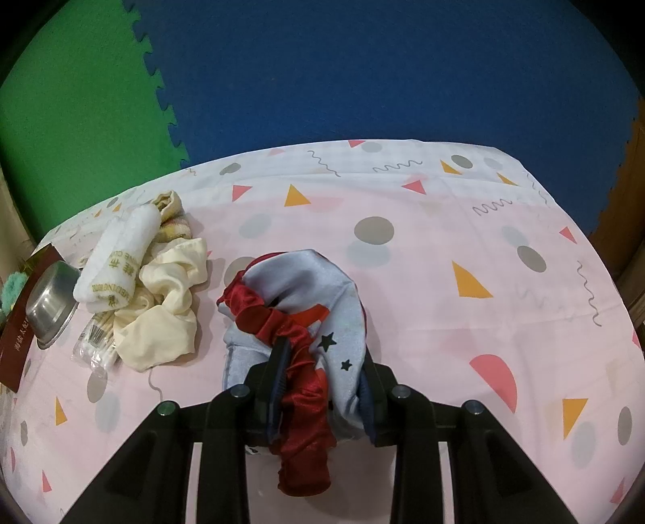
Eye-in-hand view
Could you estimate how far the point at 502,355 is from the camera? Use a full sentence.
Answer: Seen from the camera, the point at 502,355 lies at a depth of 109 mm.
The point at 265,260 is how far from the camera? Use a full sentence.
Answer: The point at 265,260 sits 118 mm from the camera.
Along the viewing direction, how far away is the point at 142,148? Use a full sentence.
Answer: The distance from the camera to the point at 142,148 is 326 mm.
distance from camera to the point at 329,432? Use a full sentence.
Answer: The point at 329,432 has a depth from the camera of 88 mm.
